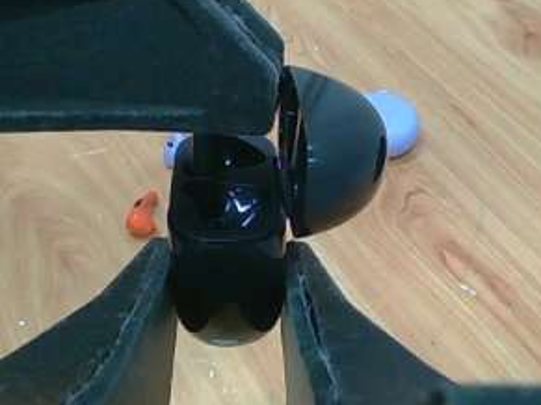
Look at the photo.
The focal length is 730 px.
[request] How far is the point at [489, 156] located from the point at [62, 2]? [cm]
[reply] 38.1
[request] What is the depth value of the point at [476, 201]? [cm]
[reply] 43.0
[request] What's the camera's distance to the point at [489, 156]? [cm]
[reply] 45.6
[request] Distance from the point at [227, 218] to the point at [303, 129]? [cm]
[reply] 2.0
